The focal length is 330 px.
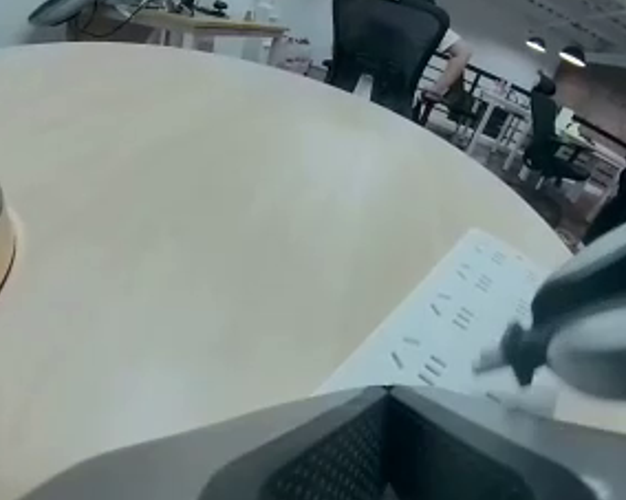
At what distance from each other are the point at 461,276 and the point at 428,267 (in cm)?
2.6

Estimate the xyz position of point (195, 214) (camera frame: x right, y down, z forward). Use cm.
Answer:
(-8.0, -2.3, 22.7)

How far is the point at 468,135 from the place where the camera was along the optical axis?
10.285 ft

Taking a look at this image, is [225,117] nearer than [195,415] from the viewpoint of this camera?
No

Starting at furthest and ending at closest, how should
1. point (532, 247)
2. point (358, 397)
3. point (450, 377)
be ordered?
point (532, 247), point (450, 377), point (358, 397)

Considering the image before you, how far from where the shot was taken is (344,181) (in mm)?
317

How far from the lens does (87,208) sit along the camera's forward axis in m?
0.21

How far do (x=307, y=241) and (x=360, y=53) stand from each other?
52.07 inches

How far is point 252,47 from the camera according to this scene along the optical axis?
291.6 centimetres

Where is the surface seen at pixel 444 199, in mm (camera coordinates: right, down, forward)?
(140, -55, 337)

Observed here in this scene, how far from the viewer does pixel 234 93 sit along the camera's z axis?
46.7cm

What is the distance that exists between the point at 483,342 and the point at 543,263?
15.6cm

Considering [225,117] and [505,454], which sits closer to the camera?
[505,454]

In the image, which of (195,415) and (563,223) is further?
(563,223)

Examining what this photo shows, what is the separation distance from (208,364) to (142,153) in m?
0.21

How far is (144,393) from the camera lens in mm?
128

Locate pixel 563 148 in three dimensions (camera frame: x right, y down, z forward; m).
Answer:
(2.028, -0.845, 2.162)

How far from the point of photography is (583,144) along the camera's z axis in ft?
6.93

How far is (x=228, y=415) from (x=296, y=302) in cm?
7.1

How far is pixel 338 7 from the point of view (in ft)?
3.85

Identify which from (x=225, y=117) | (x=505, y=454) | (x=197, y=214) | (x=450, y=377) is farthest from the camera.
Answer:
(x=225, y=117)

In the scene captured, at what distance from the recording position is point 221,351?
15.2 centimetres

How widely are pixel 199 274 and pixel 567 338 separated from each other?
17.4cm
